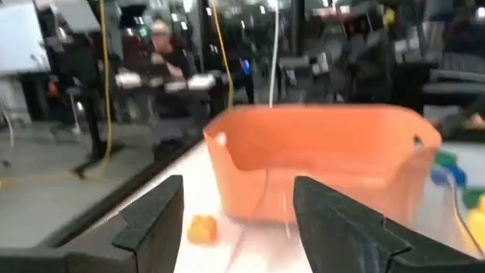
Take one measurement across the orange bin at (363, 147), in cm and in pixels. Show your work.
True size: about 25.1 cm
Edge pixels: (211, 161), (431, 165)
Size in the image = sqrt((431 - 211)^2 + (165 - 161)^2) = 220 px
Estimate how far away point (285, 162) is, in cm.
55.7
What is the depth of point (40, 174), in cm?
294.4
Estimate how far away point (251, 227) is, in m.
0.410
